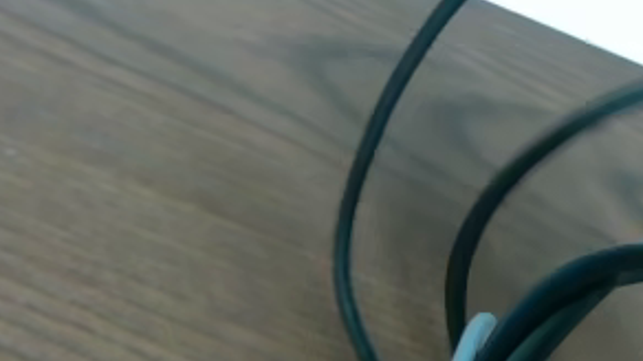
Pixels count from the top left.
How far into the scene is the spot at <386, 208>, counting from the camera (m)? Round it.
0.37 m.
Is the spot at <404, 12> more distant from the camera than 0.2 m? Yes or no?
Yes.
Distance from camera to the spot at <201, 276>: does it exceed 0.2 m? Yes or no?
Yes.
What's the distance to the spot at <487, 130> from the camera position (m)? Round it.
0.40 m.
